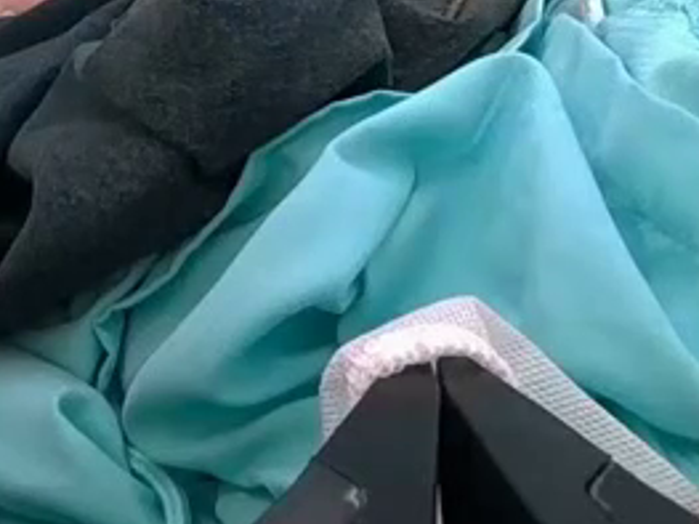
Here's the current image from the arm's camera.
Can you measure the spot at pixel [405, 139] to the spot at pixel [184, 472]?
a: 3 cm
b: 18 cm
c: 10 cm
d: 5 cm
c
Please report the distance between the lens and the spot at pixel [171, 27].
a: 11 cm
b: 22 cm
b
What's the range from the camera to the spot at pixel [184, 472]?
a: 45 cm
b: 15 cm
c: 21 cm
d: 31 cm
c
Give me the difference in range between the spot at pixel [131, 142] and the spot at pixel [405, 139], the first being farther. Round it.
4 cm
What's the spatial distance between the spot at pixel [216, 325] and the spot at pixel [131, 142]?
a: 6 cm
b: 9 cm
a
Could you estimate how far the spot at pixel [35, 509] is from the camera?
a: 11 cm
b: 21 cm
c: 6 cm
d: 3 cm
b
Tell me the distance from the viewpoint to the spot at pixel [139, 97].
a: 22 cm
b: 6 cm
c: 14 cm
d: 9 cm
a
